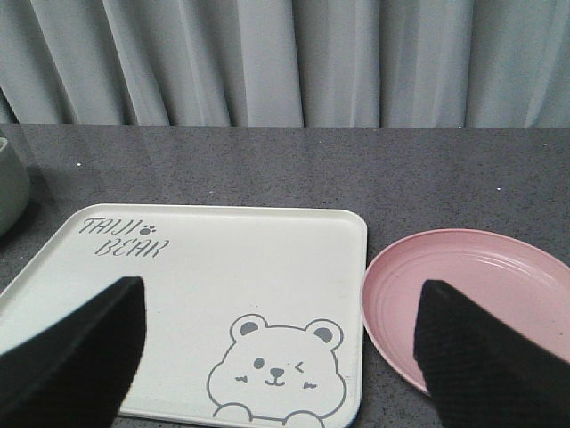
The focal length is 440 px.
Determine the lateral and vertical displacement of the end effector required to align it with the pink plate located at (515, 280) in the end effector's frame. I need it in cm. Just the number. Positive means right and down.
+22.2, +15.2
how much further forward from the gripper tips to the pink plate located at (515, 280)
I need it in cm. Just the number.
26.4
